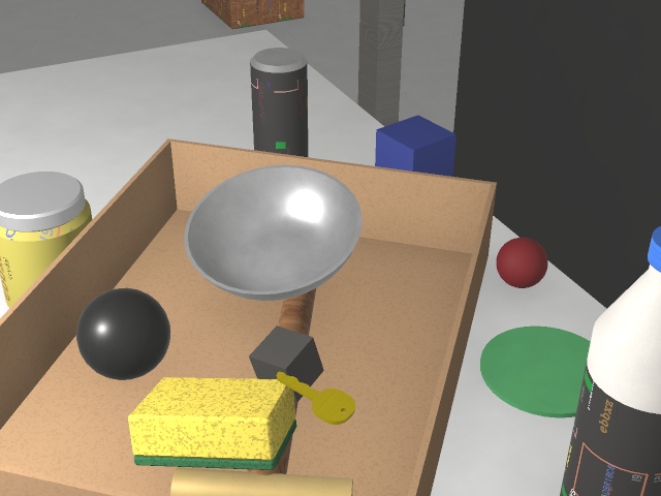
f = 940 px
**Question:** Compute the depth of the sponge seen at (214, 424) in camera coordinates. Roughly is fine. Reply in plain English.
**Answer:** It's 57 centimetres away.

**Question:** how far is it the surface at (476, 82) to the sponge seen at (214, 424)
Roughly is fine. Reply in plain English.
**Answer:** Looks like 102 centimetres.

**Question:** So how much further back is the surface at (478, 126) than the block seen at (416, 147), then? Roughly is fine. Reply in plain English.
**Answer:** The gap is 61 centimetres.

